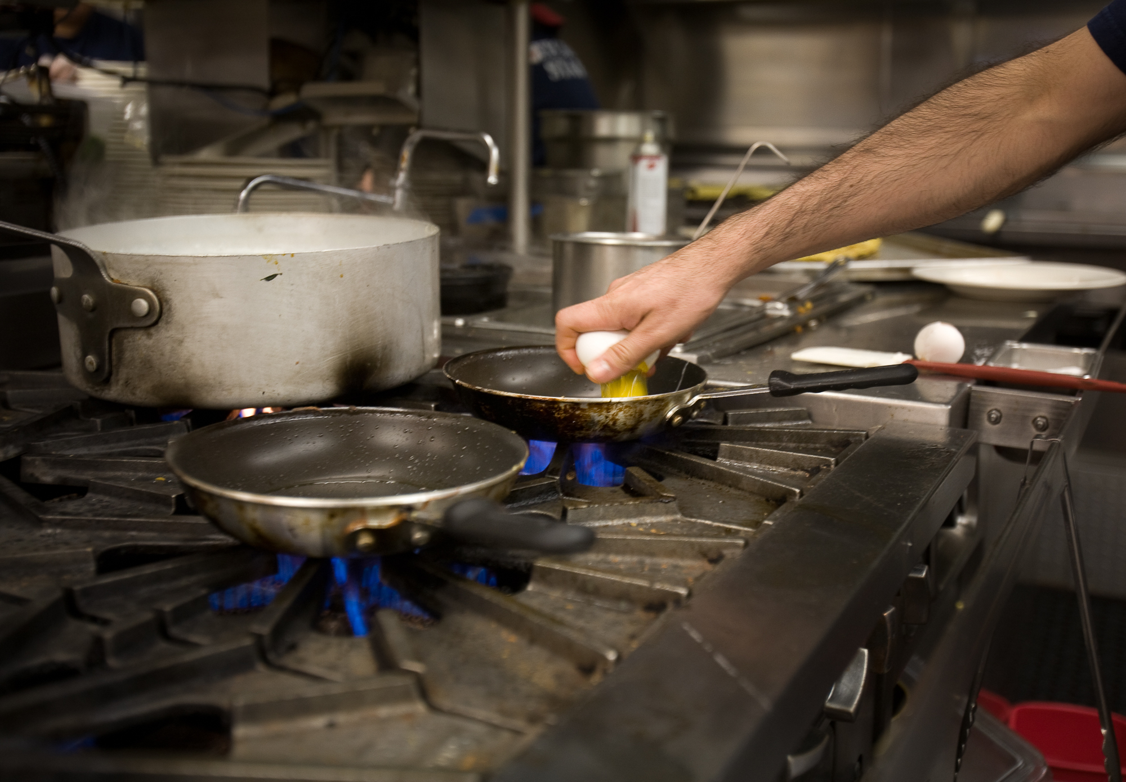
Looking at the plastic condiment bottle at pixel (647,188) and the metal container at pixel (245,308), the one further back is the plastic condiment bottle.
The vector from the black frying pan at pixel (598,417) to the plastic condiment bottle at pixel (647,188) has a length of 3 ft.
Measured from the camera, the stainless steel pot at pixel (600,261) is 5 ft away.
